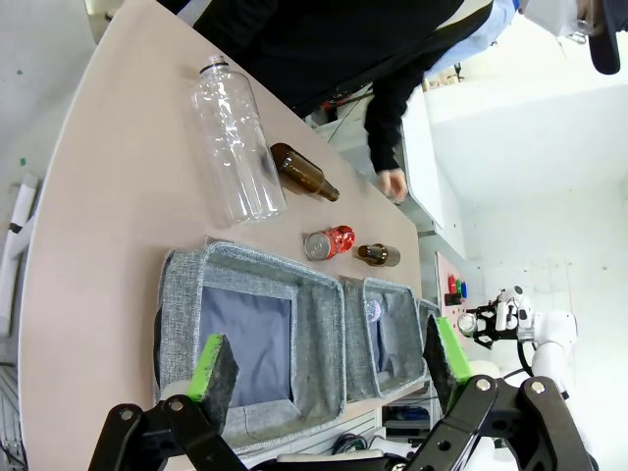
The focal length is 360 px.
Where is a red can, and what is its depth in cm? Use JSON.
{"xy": [324, 244], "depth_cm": 61.3}
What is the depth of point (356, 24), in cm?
52.8
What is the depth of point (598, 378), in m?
2.405
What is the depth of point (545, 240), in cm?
299.2
